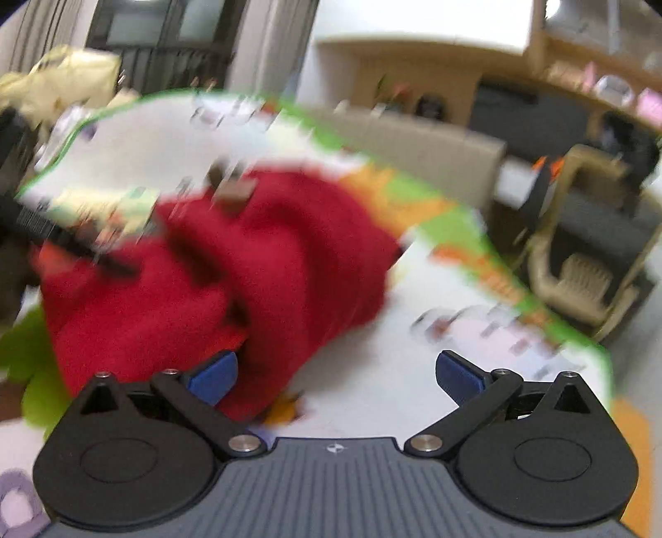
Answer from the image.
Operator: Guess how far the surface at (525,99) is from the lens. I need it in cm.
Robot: 126.4
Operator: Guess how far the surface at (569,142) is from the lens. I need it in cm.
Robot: 115.2
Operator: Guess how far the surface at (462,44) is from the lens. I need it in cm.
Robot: 116.3
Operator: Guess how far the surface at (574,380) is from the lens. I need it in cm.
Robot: 7.2
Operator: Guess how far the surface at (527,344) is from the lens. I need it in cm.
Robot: 33.1
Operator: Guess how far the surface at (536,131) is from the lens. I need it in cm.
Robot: 125.8
